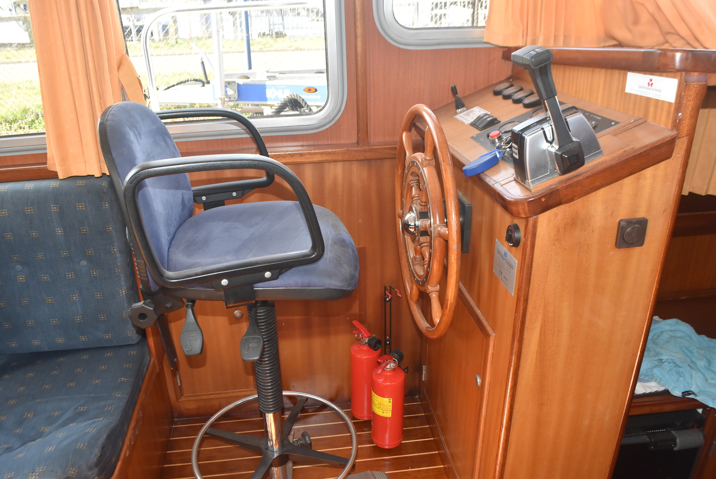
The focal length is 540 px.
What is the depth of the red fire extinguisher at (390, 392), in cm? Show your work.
Edges: (392, 351), (389, 448)
Actual size ≈ 33.3 cm
Size in pixels = √((392 - 389)² + (448 - 351)²) = 97 px
Depth = focal length × actual size / size in pixels = 540 × 33.3 / 97 = 185.4 cm
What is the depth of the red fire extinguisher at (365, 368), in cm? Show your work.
Edges: (363, 326), (358, 419)
Actual size ≈ 34.4 cm
Size in pixels = √((363 - 358)² + (419 - 326)²) = 93 px
Depth = focal length × actual size / size in pixels = 540 × 34.4 / 93 = 199.7 cm
